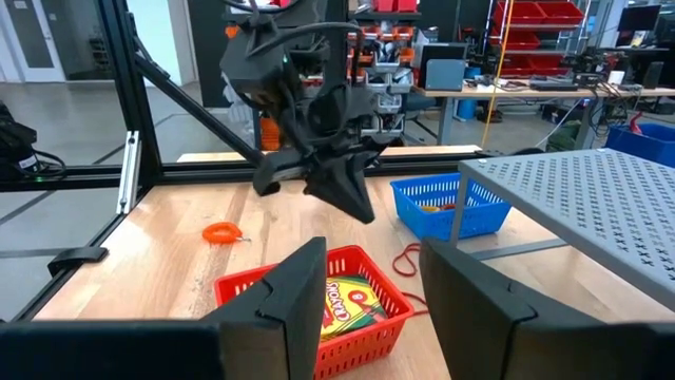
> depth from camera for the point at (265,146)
2.69 m
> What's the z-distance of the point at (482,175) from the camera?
0.35 m
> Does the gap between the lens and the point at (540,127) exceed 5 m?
No
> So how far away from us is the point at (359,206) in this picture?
0.38 m
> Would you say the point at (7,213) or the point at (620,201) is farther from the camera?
The point at (7,213)
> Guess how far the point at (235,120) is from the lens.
2.75 m
